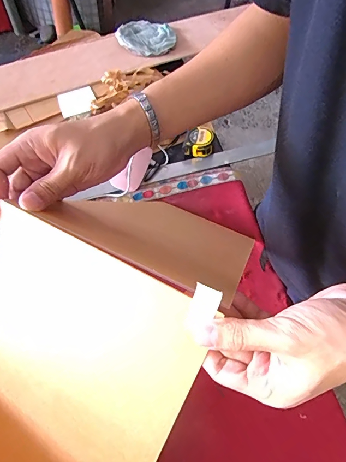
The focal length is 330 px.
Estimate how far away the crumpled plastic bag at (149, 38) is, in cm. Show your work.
Endpoints: (115, 34), (176, 43)
Physical span ≈ 17.3 cm
Apparent span = √((176 − 115)² + (43 − 34)²) = 62 px
Distance from the camera = focal length × physical span ÷ apparent span = 330 × 17.3 ÷ 62 = 92.1 cm
